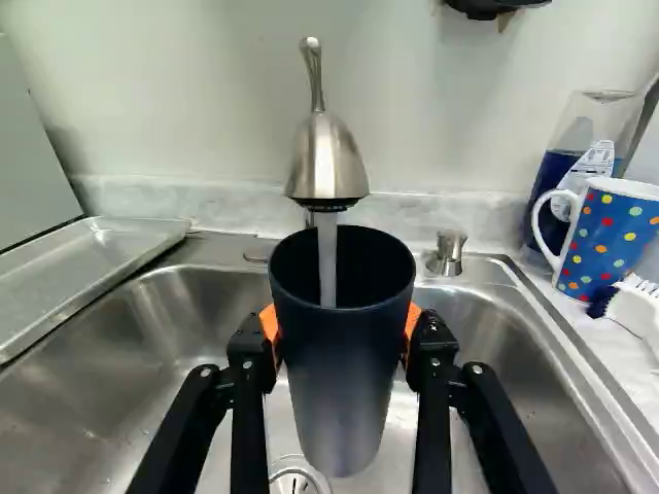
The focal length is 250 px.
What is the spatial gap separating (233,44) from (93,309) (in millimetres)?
415

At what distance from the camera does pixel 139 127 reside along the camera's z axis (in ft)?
1.447

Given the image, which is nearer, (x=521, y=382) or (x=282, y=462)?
(x=521, y=382)

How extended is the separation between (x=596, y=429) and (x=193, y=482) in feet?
0.931

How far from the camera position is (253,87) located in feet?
1.281

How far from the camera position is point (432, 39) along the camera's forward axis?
0.334 meters

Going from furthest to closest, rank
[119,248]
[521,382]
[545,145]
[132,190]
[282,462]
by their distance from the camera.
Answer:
1. [132,190]
2. [119,248]
3. [545,145]
4. [282,462]
5. [521,382]

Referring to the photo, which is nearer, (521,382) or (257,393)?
(257,393)

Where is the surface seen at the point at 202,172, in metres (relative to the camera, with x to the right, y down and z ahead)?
(-0.261, -0.161, 0.470)

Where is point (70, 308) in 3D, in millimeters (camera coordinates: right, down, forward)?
(-307, 59, 274)

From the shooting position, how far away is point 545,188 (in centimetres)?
33.8

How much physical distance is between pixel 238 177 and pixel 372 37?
1.021ft

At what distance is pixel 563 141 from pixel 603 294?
22.0 cm

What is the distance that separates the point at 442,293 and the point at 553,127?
308 millimetres

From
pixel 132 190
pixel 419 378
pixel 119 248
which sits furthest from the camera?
pixel 132 190

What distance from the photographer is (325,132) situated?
14.7 cm

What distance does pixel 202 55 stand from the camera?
37.5 cm

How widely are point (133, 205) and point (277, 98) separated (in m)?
0.362

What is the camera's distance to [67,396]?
0.891ft

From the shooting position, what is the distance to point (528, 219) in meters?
0.381

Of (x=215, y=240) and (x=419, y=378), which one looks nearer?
(x=419, y=378)

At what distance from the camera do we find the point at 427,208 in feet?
1.399

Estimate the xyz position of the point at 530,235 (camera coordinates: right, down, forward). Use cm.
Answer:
(29.8, -3.3, 38.1)
